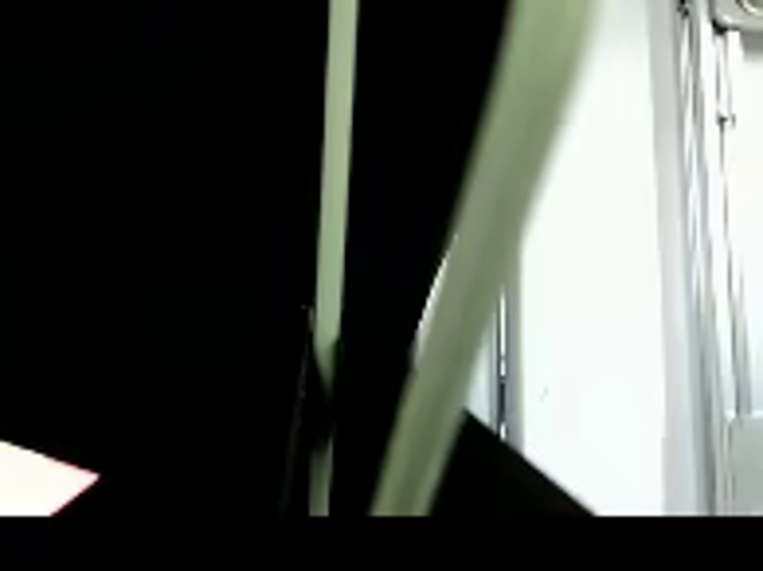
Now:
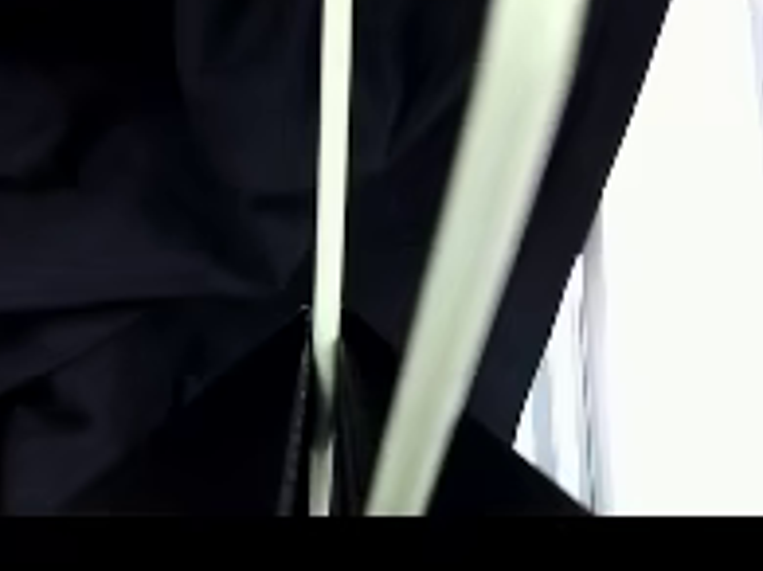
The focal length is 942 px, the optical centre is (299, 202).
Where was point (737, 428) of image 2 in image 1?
[636, 308]
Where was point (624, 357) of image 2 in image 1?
[529, 238]
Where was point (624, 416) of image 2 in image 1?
[527, 290]
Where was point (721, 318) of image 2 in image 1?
[625, 209]
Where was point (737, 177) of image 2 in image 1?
[645, 84]
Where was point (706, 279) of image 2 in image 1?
[611, 173]
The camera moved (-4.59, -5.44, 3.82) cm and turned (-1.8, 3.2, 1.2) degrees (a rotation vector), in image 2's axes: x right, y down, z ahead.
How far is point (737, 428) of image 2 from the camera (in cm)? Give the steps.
In image 1: (636, 308)
Lens distortion: small
Without the rotation = (636, 308) rotated by (1.8, -3.2, -1.2) degrees = (579, 270)
Disparity in x = 579 - 737 = -158 px
Pixels from centre = 579 - 299 = 280 px
Depth = (focal length · move right - pixels from centre · move ahead) / disparity = (942 · (-4.59) - 280 · 3.82) / (-158) = (-4323.78 - 1069.6) / (-158) = -5393.38 / (-158) = 34.1 cm
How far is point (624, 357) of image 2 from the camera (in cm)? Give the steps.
In image 1: (529, 238)
Lens distortion: small
Without the rotation = (529, 238) rotated by (1.8, -3.2, -1.2) degrees = (474, 204)
Disparity in y = 204 - 357 = -153 px
Pixels from centre = 204 - 202 = 2 px
Depth = (focal length · move down - pixels from centre · move ahead) / disparity = (942 · (-5.44) - 2 · 3.82) / (-153) = (-5124.48 - 7.64) / (-153) = -5132.12 / (-153) = 33.5 cm
